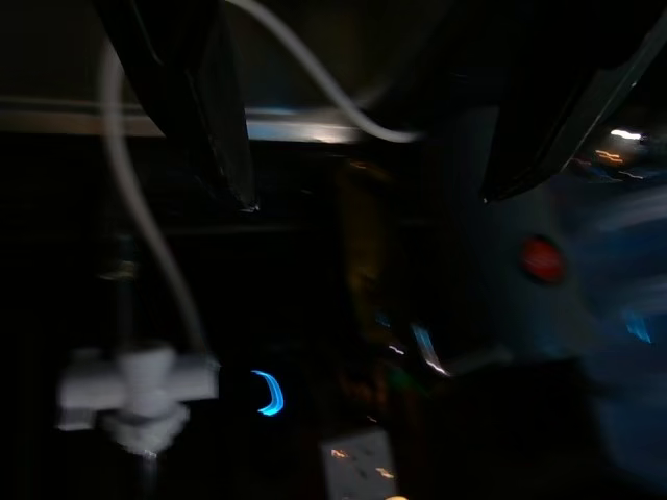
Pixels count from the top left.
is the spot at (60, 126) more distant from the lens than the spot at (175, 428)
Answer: Yes
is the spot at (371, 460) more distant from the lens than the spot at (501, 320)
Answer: Yes
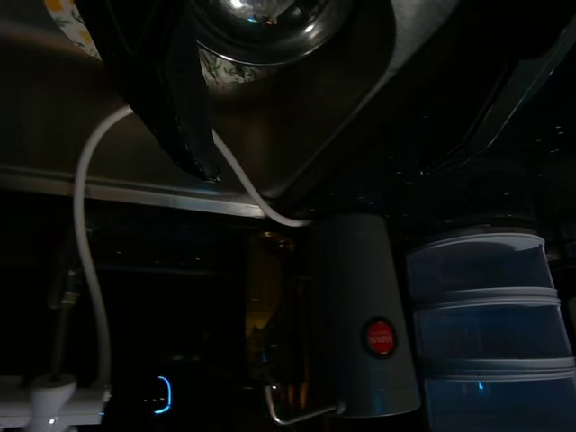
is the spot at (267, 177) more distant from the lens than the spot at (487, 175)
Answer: Yes
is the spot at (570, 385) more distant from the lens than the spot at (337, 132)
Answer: Yes
